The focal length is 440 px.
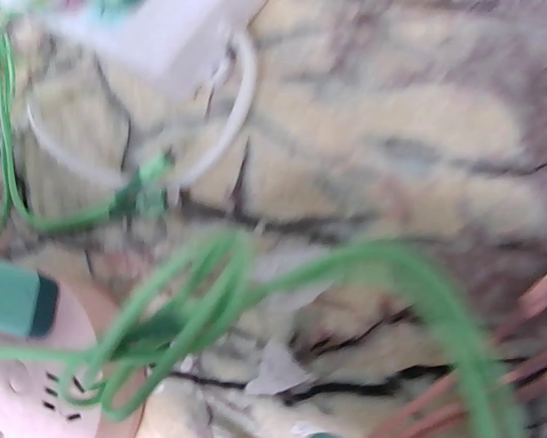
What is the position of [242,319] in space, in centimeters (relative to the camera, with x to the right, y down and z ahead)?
(-1.1, 3.9, 16.7)

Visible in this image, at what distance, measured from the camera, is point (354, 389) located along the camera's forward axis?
147 mm

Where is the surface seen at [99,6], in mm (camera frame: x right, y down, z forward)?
(-89, -117, 205)

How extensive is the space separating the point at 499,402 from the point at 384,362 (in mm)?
48

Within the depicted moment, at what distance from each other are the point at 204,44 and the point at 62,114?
107mm

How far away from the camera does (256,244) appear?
0.17 m

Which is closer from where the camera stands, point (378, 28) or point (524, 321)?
point (524, 321)

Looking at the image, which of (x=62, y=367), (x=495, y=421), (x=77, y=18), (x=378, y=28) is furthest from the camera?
(x=77, y=18)

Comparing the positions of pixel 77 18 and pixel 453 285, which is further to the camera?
pixel 77 18

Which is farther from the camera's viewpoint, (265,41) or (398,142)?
(265,41)

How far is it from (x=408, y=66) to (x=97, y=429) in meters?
0.19

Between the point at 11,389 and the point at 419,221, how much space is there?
182mm

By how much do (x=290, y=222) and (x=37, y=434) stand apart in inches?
5.36

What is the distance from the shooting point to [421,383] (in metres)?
0.14

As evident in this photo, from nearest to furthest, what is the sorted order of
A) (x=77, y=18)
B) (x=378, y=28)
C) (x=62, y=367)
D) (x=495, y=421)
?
(x=495, y=421) < (x=62, y=367) < (x=378, y=28) < (x=77, y=18)

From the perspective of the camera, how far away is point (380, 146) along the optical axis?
16.9cm

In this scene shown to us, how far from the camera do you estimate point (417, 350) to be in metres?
0.14

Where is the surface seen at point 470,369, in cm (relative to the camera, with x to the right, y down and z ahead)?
(7.2, 5.1, 13.5)

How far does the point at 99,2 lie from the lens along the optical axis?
0.21m

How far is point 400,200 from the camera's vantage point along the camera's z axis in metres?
0.16

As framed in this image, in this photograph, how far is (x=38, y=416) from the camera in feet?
0.49

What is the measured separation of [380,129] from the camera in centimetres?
17.0
